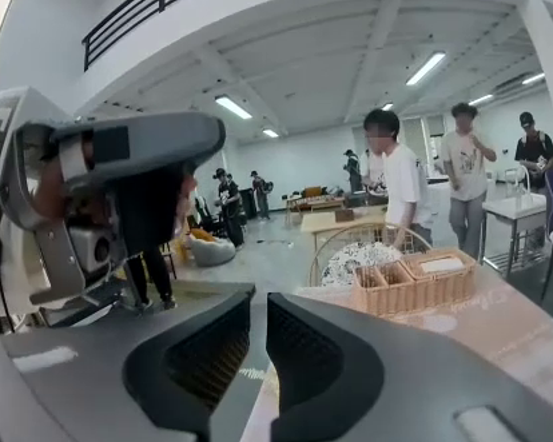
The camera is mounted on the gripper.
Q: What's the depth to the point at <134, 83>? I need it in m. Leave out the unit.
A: 1.97
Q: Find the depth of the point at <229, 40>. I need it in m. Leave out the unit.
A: 1.68
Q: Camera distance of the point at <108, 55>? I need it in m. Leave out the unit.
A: 1.37
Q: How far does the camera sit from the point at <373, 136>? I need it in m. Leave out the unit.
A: 1.18
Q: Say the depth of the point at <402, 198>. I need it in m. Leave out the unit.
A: 1.13
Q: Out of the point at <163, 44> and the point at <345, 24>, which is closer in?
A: point at <163, 44>
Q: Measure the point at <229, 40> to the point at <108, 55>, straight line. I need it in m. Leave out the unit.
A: 1.41
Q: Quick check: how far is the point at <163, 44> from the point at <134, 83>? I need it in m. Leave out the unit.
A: 1.19
